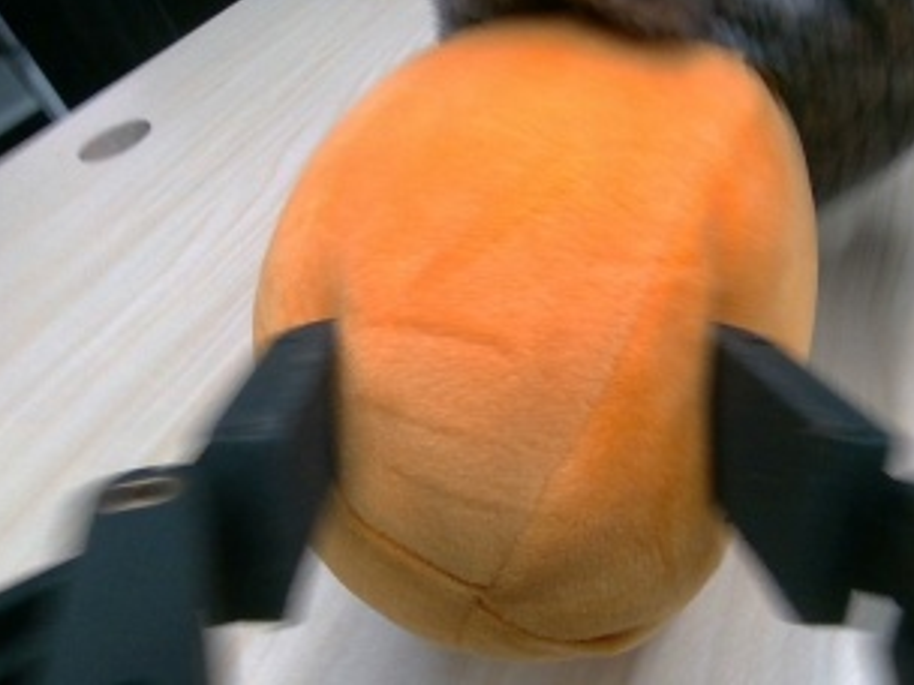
How much jaw opening does the orange plush toy located at (548, 211) require?
2.6 inches
Determine whether the grey fur located at (870, 40) or the orange plush toy located at (548, 211) is closer to the camera.
the orange plush toy
Can u tell how long the orange plush toy located at (548, 211) is
4.0 inches
